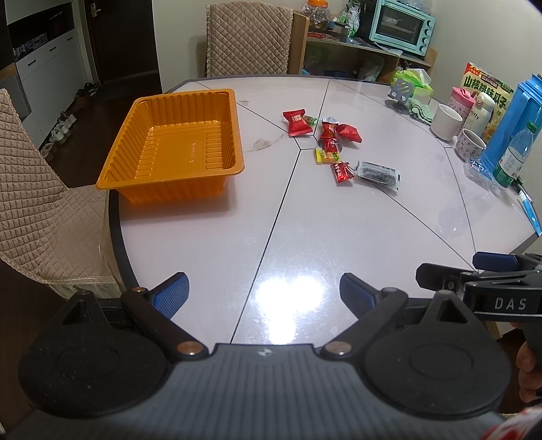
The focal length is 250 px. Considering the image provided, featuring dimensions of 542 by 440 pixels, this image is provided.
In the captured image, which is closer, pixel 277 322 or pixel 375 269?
pixel 277 322

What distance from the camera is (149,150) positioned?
450mm

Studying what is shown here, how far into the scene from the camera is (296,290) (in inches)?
12.05

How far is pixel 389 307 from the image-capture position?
7.6 cm

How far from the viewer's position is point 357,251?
0.346m

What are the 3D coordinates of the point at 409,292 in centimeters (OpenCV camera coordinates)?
(20.7, 11.3, 30.7)

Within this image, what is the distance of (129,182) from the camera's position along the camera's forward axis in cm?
31.0

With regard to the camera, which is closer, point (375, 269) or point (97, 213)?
point (375, 269)

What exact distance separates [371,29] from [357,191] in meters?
1.244

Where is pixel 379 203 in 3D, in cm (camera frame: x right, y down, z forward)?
(20.0, -1.8, 40.7)

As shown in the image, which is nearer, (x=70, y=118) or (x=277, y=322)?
(x=277, y=322)

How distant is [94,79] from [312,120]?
320.3cm

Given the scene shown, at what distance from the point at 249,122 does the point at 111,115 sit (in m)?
2.077

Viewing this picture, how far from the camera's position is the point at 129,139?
0.399 metres

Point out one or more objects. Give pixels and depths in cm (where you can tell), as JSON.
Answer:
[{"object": "chair", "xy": [40, 202]}, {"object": "tray", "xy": [176, 135], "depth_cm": 48.4}]

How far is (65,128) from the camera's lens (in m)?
1.672

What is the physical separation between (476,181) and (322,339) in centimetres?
58.0

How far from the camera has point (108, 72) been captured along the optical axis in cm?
233.0
